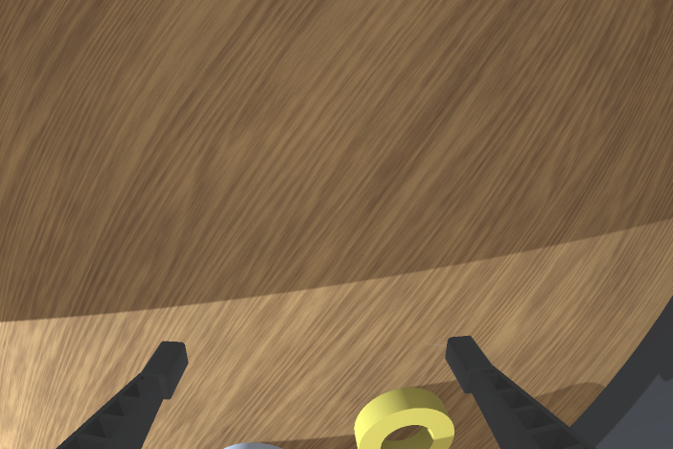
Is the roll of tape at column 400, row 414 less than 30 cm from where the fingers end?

Yes

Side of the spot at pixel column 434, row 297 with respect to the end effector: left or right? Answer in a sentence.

The answer is right.

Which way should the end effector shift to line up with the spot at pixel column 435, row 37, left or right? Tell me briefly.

From what I can see, right.

